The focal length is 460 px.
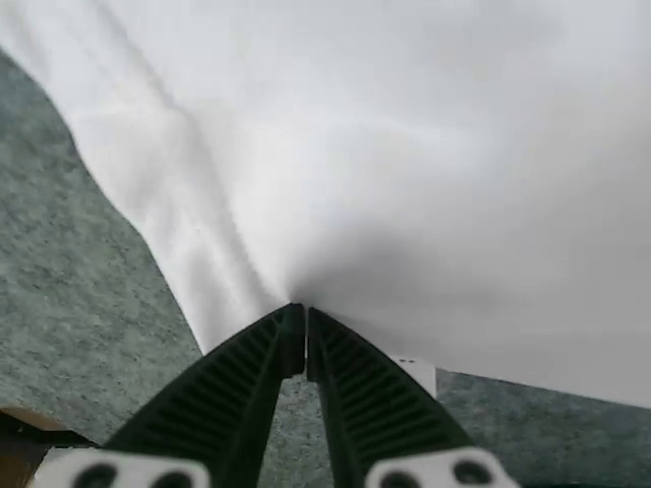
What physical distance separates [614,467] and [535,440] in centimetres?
3.1

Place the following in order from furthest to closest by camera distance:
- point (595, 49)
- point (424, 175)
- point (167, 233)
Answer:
point (167, 233)
point (424, 175)
point (595, 49)

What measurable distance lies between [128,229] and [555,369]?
12.9 centimetres

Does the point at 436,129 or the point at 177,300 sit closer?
the point at 436,129

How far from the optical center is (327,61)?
0.292 feet

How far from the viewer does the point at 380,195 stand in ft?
0.353

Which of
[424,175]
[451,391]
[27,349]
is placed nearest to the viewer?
[424,175]

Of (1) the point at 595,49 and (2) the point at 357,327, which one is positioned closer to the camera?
(1) the point at 595,49

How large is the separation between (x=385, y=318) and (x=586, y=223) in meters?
0.058

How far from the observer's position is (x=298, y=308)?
0.131m

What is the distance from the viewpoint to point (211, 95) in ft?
0.323

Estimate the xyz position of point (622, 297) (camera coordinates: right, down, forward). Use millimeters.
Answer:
(70, 13, 113)

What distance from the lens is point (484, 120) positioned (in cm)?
9.2

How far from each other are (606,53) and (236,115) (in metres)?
0.072

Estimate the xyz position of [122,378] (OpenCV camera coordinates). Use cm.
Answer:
(-8.5, 5.4, 18.4)

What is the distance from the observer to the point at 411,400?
0.308 ft

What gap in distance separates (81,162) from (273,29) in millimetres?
64

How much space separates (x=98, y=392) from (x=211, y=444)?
0.463 feet

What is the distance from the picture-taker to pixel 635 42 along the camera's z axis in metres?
0.079

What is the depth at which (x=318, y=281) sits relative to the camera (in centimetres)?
12.9

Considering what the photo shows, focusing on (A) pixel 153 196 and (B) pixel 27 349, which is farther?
(B) pixel 27 349

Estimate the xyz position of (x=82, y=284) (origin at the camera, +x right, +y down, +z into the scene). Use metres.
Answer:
(-0.082, 0.013, 0.150)

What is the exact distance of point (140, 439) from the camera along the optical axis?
0.269 feet
